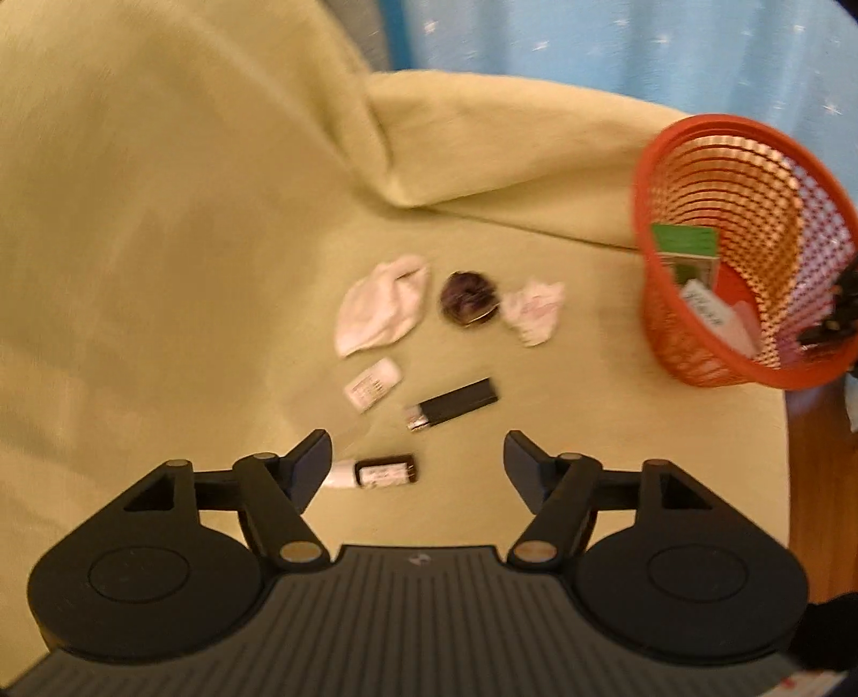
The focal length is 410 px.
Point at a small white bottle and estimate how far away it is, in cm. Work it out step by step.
Location: (372, 384)
Edge pixels: (351, 403), (396, 365)
Span in pixels = √((396 - 351)² + (403 - 365)²) = 59 px
True span ≈ 4.9 cm
Depth = focal length · true span / span in pixels = 410 · 4.9 / 59 = 34.1 cm
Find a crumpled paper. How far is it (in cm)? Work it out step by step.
Location: (533, 312)
Edge pixels: (529, 346), (533, 281)
Span in pixels = √((533 - 529)² + (346 - 281)²) = 65 px
True span ≈ 6.0 cm
Depth = focal length · true span / span in pixels = 410 · 6.0 / 65 = 37.8 cm
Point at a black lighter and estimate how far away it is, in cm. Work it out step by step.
Location: (453, 410)
Edge pixels: (408, 421), (495, 389)
Span in pixels = √((495 - 408)² + (421 - 389)²) = 93 px
True span ≈ 7.7 cm
Depth = focal length · true span / span in pixels = 410 · 7.7 / 93 = 33.9 cm
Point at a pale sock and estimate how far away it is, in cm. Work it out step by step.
Location: (384, 304)
Edge pixels: (370, 274), (393, 342)
Span in pixels = √((393 - 370)² + (342 - 274)²) = 72 px
True span ≈ 6.3 cm
Depth = focal length · true span / span in pixels = 410 · 6.3 / 72 = 35.9 cm
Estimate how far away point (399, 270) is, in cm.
35.2
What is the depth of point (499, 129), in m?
0.348
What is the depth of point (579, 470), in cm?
9.0
